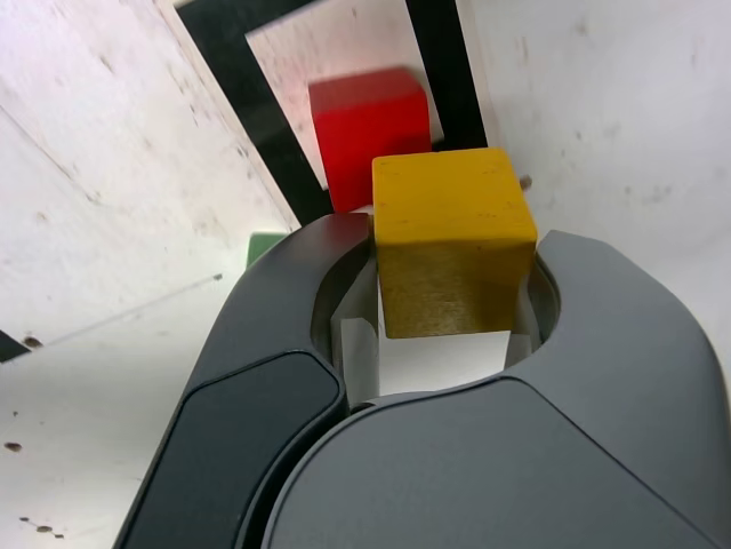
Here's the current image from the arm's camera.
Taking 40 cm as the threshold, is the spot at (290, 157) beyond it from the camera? no
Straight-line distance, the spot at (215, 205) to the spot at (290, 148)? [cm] 5
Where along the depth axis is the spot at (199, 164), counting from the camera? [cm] 19
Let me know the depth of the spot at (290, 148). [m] 0.20
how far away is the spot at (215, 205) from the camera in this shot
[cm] 21
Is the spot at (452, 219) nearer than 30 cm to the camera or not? yes
